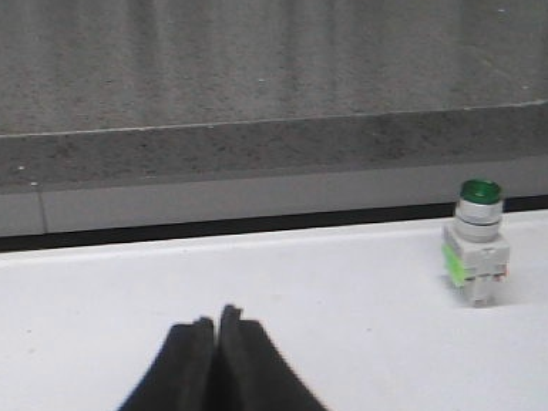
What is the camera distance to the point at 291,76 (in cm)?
57.5

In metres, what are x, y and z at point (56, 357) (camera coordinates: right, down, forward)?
(-0.132, 0.093, 0.416)

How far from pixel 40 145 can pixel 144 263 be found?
0.369 feet

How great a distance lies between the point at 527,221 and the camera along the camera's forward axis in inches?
22.27

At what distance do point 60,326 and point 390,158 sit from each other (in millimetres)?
264

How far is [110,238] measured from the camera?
543mm

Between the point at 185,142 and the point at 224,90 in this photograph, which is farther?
the point at 224,90

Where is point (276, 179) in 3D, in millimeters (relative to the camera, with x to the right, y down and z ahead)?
(2, -20, 533)

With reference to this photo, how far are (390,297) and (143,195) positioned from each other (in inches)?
7.66

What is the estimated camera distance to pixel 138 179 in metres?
0.504

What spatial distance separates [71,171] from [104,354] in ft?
0.460

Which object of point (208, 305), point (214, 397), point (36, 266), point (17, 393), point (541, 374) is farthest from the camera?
point (36, 266)

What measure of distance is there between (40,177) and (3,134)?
3.9 centimetres

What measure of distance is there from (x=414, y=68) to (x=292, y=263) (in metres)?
0.201

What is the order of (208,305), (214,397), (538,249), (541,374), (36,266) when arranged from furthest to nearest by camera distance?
(538,249)
(36,266)
(208,305)
(541,374)
(214,397)

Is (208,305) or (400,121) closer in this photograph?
(208,305)

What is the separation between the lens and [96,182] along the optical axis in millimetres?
498

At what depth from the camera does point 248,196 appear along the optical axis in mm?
539

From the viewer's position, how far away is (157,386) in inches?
3.75

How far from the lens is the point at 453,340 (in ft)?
1.447

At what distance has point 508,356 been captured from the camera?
43.1cm

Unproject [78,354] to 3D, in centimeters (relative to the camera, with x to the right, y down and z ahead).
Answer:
(-11.9, 9.1, 41.8)
